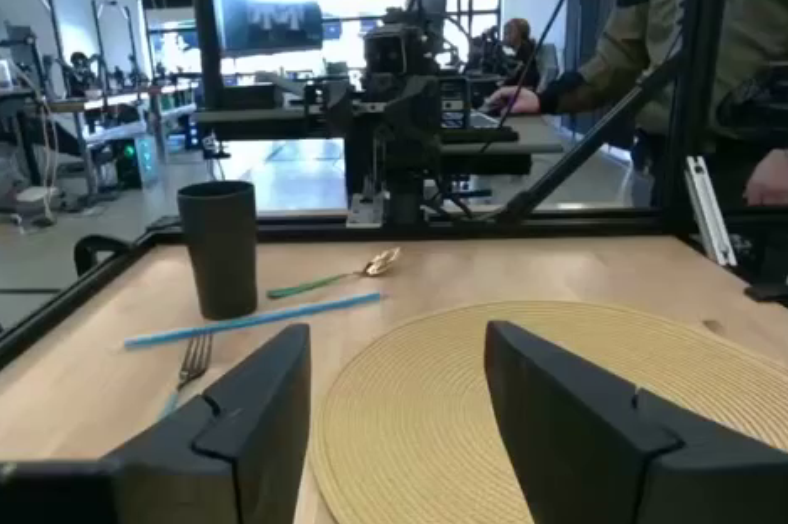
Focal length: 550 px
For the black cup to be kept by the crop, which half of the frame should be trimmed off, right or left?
right

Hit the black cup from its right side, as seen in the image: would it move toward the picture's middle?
no

